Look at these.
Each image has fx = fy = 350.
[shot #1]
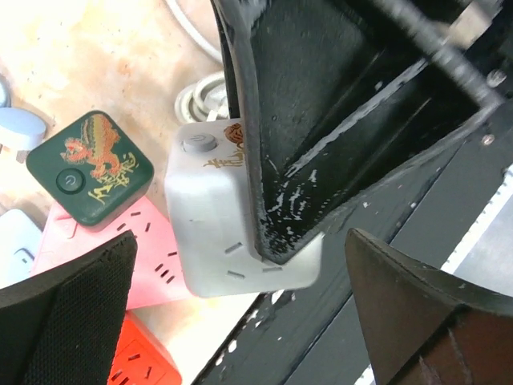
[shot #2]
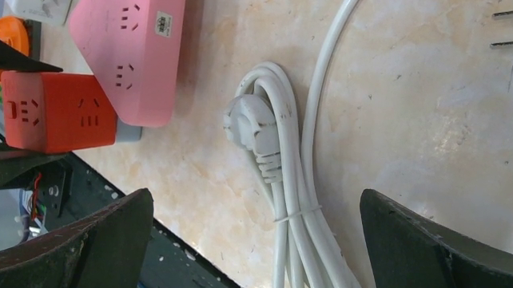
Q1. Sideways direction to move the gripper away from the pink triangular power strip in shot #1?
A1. Right.

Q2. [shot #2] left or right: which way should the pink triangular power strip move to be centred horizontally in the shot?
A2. Right.

